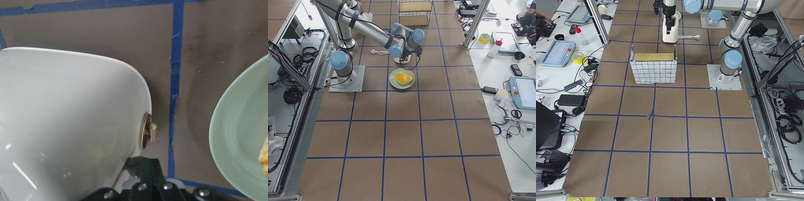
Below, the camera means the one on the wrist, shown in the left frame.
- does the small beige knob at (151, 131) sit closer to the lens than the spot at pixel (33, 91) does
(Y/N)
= N
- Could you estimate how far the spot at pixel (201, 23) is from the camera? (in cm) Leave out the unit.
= 19
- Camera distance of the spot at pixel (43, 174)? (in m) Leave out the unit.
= 0.10
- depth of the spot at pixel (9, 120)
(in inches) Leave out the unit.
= 4
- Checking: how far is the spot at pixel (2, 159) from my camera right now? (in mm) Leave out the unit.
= 102
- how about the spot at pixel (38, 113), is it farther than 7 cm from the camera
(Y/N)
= Y
